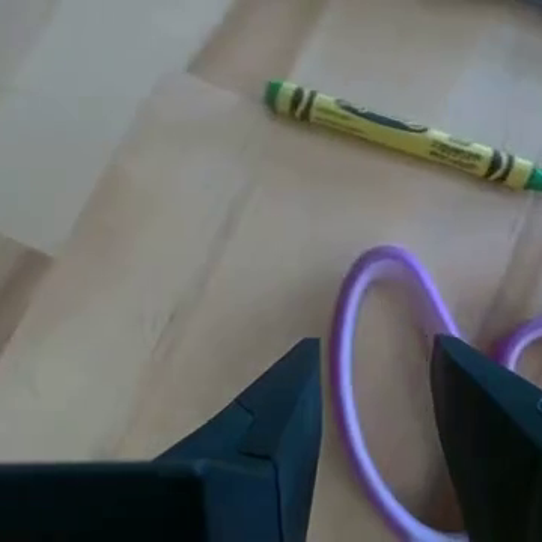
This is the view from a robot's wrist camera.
### Lining up with the scissors at pixel column 402, row 378 — what's the left/right and up/down move for the gripper? A rough figure will do. Spell it out.
right ten millimetres / down eighteen millimetres

### Determine the displacement, expressed in the gripper frame, that brings the fingertips to the crayon at pixel column 417, row 139. A rough figure will do. Spell it out.
right sixteen millimetres / up forty-three millimetres / forward fifty-one millimetres

### Depth to the scissors at pixel column 402, row 378, please. A rough figure will do. Spell it out.
one hundred thirty-four millimetres

